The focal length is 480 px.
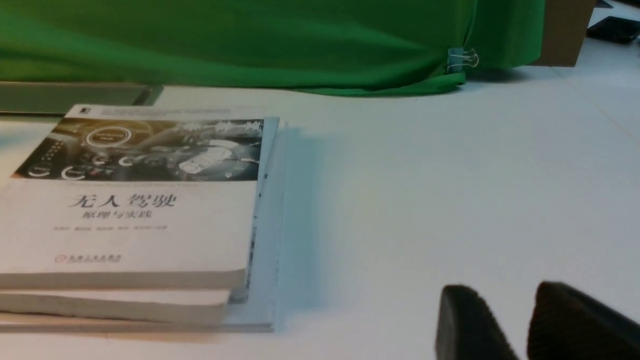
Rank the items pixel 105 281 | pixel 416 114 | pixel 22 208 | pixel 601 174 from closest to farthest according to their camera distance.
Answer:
pixel 105 281 → pixel 22 208 → pixel 601 174 → pixel 416 114

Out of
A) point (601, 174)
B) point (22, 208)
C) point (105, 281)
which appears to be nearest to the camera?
point (105, 281)

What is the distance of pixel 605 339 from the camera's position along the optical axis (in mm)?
83

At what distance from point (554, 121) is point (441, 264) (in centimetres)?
26.9

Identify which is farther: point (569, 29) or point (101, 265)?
point (569, 29)

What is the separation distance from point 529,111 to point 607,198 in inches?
6.41

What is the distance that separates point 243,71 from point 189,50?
6.5 centimetres

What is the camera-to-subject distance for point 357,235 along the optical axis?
1.158 ft

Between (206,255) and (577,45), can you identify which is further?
(577,45)

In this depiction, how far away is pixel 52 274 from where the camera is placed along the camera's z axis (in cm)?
26.4

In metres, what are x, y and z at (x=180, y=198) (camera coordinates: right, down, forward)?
(-0.093, 0.013, 0.324)

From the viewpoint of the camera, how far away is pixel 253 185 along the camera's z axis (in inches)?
13.28

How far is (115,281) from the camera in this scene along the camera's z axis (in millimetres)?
264

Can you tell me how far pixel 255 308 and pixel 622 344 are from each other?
0.227m

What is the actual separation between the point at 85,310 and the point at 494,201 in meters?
0.298

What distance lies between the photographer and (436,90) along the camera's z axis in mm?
566

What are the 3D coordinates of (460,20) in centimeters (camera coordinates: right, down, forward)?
(15.4, -17.6, 53.6)

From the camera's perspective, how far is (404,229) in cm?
35.6

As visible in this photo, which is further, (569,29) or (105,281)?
(569,29)

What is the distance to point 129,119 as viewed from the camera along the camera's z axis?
1.398ft

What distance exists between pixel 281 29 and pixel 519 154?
288mm

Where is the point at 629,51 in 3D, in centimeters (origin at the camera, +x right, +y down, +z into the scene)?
(43.5, -18.1, 68.0)

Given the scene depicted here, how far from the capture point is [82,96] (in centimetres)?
55.1
